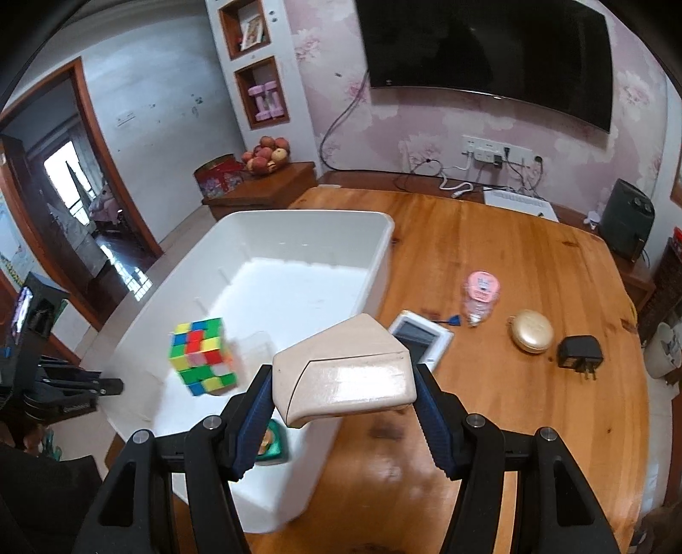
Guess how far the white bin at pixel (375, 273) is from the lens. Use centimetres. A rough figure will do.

Approx. 23 centimetres.

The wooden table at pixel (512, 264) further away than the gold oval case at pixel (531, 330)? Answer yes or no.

Yes.

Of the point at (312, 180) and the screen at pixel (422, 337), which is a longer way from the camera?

The point at (312, 180).

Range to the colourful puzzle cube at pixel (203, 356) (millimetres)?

Approx. 221 millimetres.

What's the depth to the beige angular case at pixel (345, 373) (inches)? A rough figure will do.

Approx. 4 inches.

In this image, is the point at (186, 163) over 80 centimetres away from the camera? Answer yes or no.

Yes.

